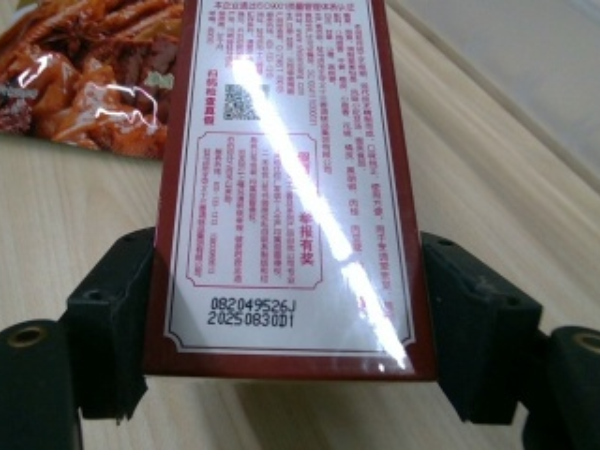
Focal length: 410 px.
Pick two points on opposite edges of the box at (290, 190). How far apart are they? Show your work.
Actual size ≈ 5.0 cm
Opposite edges: (162, 190), (409, 190)
Size in pixels = 409 - 162 = 247 px
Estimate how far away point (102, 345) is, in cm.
6.2
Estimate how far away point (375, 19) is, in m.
0.10
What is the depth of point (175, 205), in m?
0.08
